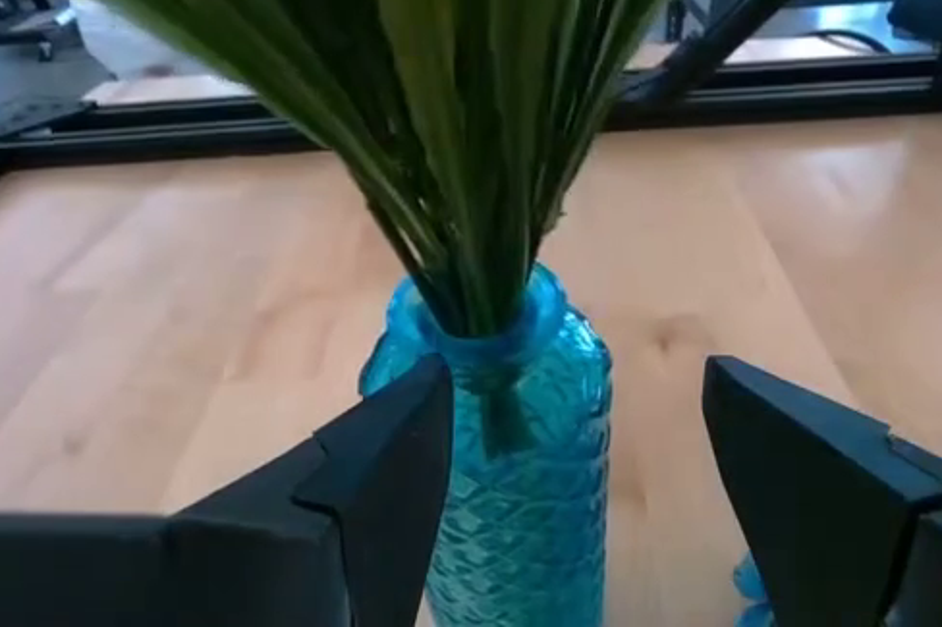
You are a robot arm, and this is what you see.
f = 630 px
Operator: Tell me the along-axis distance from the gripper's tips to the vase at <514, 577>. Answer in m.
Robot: about 0.013 m
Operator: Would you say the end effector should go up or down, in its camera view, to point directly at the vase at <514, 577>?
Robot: down
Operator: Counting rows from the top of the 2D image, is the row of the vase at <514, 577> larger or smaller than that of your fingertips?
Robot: larger
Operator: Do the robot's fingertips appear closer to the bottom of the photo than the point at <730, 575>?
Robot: no
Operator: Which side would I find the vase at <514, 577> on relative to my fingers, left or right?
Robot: left
